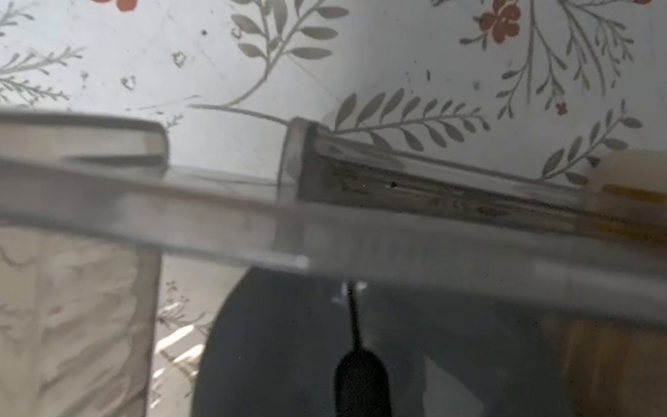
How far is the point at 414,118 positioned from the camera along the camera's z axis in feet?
0.56

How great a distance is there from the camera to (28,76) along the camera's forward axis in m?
0.16

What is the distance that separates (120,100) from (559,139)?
0.422ft

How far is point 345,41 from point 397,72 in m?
0.02

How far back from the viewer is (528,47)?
172 mm

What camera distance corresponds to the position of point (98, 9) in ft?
0.52

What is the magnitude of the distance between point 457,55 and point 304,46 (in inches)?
1.79

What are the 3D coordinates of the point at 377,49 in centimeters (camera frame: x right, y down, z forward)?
(1.4, -4.3, 16.8)

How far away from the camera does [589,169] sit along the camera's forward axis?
0.18 m

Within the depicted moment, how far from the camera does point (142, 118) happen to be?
164 millimetres

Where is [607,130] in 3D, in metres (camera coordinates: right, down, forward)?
(0.090, -0.024, 0.177)

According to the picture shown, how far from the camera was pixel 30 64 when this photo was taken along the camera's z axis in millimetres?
160

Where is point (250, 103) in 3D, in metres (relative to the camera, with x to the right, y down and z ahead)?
(-0.022, -0.027, 0.166)

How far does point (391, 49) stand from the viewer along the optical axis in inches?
6.61

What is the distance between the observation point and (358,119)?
0.556 ft
